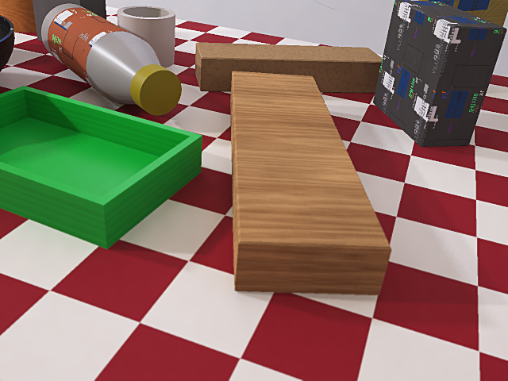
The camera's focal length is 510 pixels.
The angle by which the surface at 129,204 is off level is 90°.
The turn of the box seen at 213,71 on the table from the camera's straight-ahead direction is 76°.
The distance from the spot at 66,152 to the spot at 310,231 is 15.7cm.
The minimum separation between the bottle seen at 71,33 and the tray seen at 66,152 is 2.5cm.
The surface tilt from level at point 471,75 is 90°.
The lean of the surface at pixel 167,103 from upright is 0°.
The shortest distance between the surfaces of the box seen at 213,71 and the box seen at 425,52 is 2.2cm.
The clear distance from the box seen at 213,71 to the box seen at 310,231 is 2.4cm.
